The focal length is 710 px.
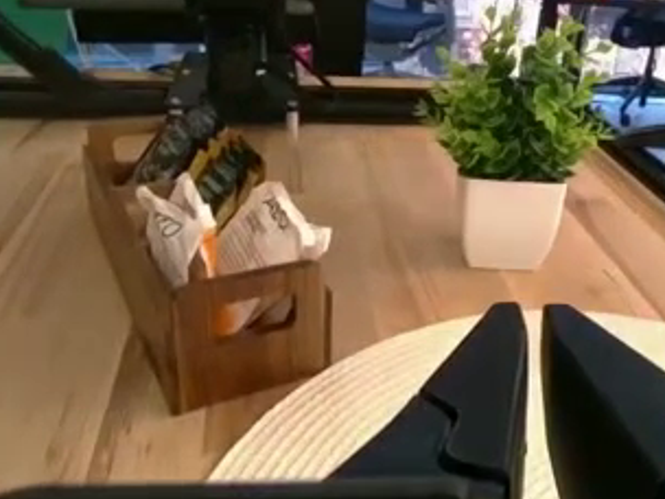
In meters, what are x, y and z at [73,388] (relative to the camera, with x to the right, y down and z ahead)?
(-0.119, 0.065, 0.369)

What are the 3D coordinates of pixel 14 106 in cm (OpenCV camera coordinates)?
(-28.6, -13.3, 71.4)

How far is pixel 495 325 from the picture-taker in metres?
0.094

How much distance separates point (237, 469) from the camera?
318 millimetres

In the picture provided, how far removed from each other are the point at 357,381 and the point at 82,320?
0.157m

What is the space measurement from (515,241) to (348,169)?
0.207 metres

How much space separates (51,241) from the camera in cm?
50.0

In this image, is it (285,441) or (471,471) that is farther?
(285,441)

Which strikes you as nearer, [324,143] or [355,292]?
[355,292]

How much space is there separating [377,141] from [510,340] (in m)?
0.615

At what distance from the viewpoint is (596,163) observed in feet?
2.156

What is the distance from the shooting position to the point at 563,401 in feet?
0.279

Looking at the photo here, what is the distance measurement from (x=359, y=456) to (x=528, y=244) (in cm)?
41.1

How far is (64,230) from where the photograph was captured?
514 millimetres

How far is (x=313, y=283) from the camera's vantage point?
0.357 metres

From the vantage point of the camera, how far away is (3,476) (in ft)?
1.055

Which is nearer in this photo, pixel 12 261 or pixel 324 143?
pixel 12 261

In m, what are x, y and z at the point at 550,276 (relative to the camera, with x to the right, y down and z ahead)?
(0.146, 0.019, 0.463)

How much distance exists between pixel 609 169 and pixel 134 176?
413mm

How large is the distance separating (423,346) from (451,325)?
0.029m

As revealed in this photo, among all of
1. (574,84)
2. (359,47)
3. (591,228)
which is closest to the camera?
(574,84)

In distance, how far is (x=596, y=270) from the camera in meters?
0.471

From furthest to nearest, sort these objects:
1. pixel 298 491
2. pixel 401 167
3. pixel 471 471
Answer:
pixel 401 167 → pixel 471 471 → pixel 298 491
